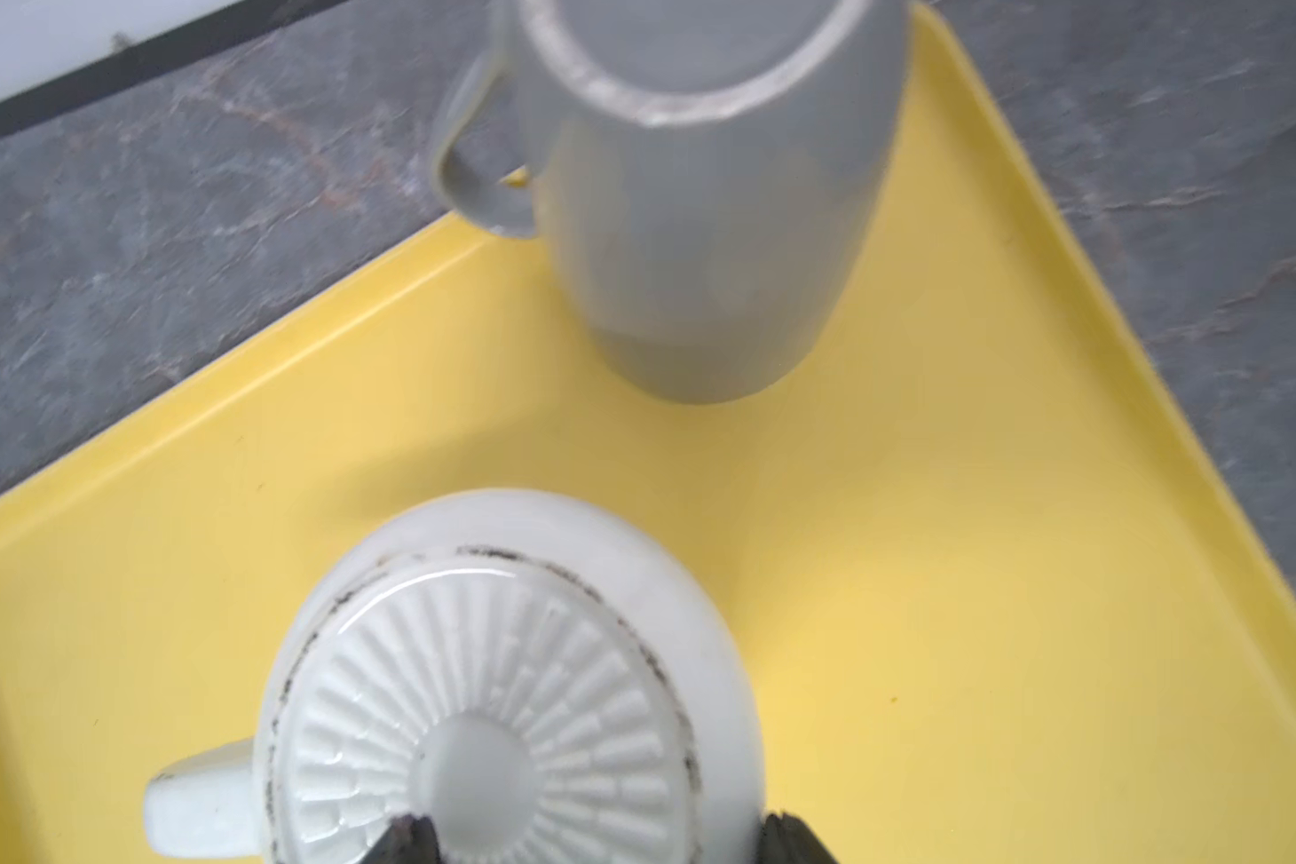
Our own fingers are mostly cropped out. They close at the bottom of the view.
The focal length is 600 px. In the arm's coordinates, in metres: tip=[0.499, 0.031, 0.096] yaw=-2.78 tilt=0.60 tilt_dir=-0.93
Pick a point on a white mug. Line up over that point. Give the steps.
White mug: at (502, 761)
Going straight down, the gripper lands at: (590, 845)
Offset right in the image ≈ -0.013 m
Offset up in the image ≈ 0.013 m
Image right, in the arm's axes = (cos(yaw), sin(yaw)) = (cos(-2.78), sin(-2.78)) = (-0.935, -0.354)
Image up, in the arm's axes = (-sin(yaw), cos(yaw)) = (0.354, -0.935)
Move = offset right × image right + offset up × image up = -0.013 × (-0.935, -0.354) + 0.013 × (0.354, -0.935) = (0.017, -0.008) m
New position = tip + move = (0.499, 0.031) + (0.017, -0.008) = (0.516, 0.023) m
Distance to move = √(0.017² + (-0.008)²) = 0.019 m
Lined up before moving (within 0.02 m)? 0.019 < 0.02, so yes
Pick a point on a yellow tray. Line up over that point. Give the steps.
Yellow tray: at (964, 623)
Going straight down, the gripper lands at: (590, 845)
Offset right in the image ≈ 0.087 m
Offset up in the image ≈ 0.027 m
Image right, in the arm's axes = (cos(yaw), sin(yaw)) = (cos(-2.78), sin(-2.78)) = (-0.935, -0.354)
Image up, in the arm's axes = (-sin(yaw), cos(yaw)) = (0.354, -0.935)
Move = offset right × image right + offset up × image up = 0.087 × (-0.935, -0.354) + 0.027 × (0.354, -0.935) = (-0.072, -0.056) m
New position = tip + move = (0.499, 0.031) + (-0.072, -0.056) = (0.427, -0.025) m
Distance to move = √((-0.072)² + (-0.056)²) = 0.091 m
Lined up before moving (within 0.02 m)? 0.091 ≥ 0.02, so no
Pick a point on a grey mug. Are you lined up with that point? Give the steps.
Grey mug: at (695, 209)
Going straight down, the gripper lands at: (590, 845)
Offset right in the image ≈ 0.018 m
Offset up in the image ≈ 0.097 m
Image right, in the arm's axes = (cos(yaw), sin(yaw)) = (cos(-2.78), sin(-2.78)) = (-0.935, -0.354)
Image up, in the arm's axes = (-sin(yaw), cos(yaw)) = (0.354, -0.935)
Move = offset right × image right + offset up × image up = 0.018 × (-0.935, -0.354) + 0.097 × (0.354, -0.935) = (0.018, -0.097) m
New position = tip + move = (0.499, 0.031) + (0.018, -0.097) = (0.517, -0.066) m
Distance to move = √(0.018² + (-0.097)²) = 0.099 m
Lined up (within 0.02 m)? 0.099 ≥ 0.02, so no
